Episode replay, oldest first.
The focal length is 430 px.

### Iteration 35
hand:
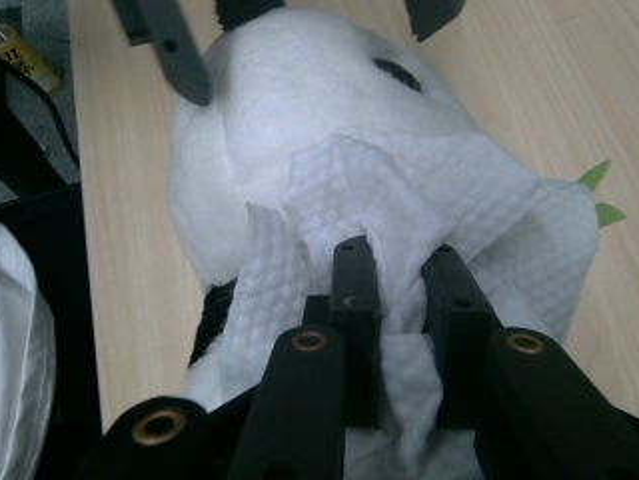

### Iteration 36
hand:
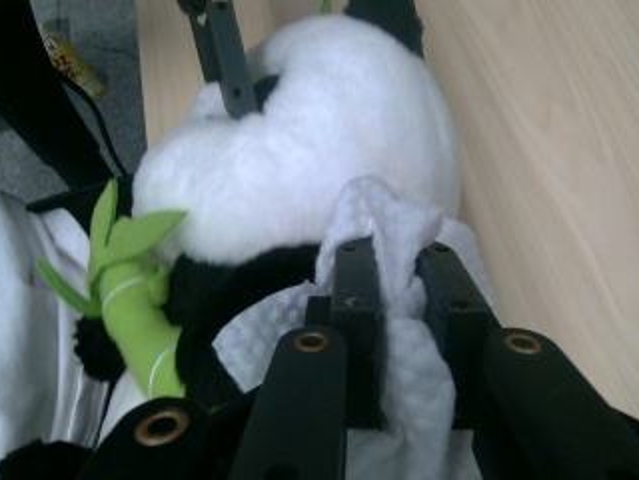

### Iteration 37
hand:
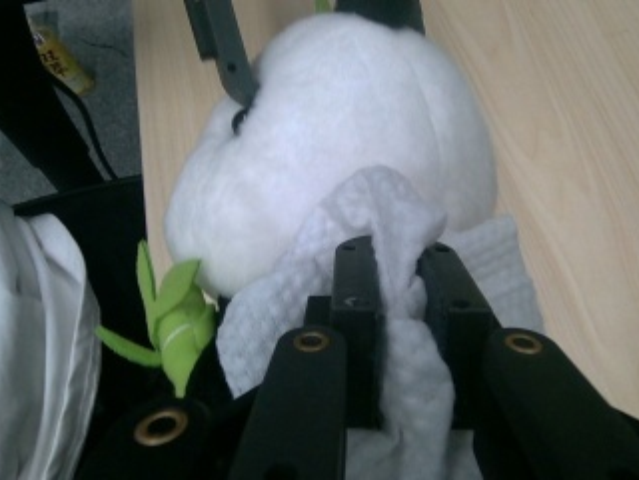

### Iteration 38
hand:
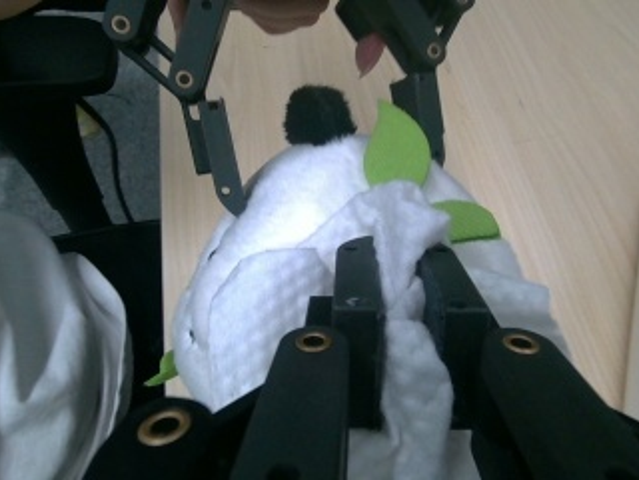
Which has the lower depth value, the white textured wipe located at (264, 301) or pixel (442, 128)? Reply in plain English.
Comparing the white textured wipe located at (264, 301) and pixel (442, 128), the smaller distance from the camera belongs to the white textured wipe located at (264, 301).
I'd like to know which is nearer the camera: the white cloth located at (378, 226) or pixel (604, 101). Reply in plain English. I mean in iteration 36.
Weighing the white cloth located at (378, 226) against pixel (604, 101) for camera distance, the nearer is the white cloth located at (378, 226).
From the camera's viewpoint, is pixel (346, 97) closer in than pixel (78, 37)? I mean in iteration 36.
Yes.
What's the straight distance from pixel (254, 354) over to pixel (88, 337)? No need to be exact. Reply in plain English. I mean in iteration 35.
The estimated distance from pixel (88, 337) to pixel (254, 354) is 0.30 m.
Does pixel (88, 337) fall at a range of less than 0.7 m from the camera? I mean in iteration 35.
Yes.
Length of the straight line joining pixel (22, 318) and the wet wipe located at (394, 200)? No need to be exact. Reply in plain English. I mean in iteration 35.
The direct distance between pixel (22, 318) and the wet wipe located at (394, 200) works out to 0.32 m.
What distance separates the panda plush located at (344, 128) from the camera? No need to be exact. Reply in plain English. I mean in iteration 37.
The camera depth at the panda plush located at (344, 128) is 0.14 m.
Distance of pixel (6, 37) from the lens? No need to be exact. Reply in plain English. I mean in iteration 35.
The camera's distance to pixel (6, 37) comes out to 0.99 m.
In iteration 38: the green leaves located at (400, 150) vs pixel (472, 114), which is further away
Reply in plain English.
Between pixel (472, 114) and the green leaves located at (400, 150), the one that lies farther from the camera is pixel (472, 114).
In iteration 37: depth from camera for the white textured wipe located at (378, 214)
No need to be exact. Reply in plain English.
From the lens, the white textured wipe located at (378, 214) is about 0.11 m away.
